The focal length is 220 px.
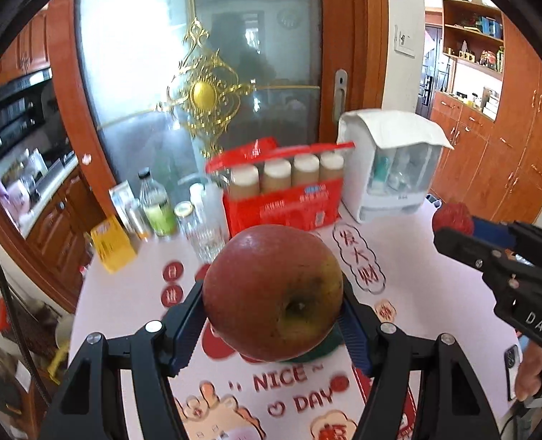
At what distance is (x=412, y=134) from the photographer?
0.39m

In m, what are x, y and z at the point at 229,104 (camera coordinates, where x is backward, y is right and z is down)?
(-0.466, -0.098, -0.277)

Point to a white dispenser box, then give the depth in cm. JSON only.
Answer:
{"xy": [391, 164], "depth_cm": 46.5}

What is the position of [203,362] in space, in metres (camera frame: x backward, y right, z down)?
(-0.318, -0.120, 0.253)

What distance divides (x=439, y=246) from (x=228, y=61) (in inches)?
20.13

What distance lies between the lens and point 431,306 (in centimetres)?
36.8

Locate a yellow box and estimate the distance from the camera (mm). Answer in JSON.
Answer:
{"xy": [114, 244], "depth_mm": 466}

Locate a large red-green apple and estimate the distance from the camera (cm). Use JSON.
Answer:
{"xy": [273, 293], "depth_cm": 7.4}

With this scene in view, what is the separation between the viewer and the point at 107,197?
1.644ft

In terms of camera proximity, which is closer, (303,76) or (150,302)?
(150,302)

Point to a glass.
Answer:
(207, 235)

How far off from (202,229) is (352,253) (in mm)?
358

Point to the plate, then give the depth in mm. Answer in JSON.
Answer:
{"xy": [318, 354], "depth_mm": 313}

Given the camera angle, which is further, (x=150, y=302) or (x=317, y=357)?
(x=150, y=302)

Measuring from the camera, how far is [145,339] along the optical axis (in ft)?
0.20

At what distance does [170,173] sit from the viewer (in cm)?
54.2

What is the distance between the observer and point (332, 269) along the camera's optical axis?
0.09 metres

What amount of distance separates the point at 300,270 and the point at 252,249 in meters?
0.02

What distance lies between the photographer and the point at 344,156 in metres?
0.47

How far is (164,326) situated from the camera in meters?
0.07

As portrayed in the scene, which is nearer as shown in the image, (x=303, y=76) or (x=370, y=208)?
(x=303, y=76)

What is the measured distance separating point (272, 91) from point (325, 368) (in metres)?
0.60
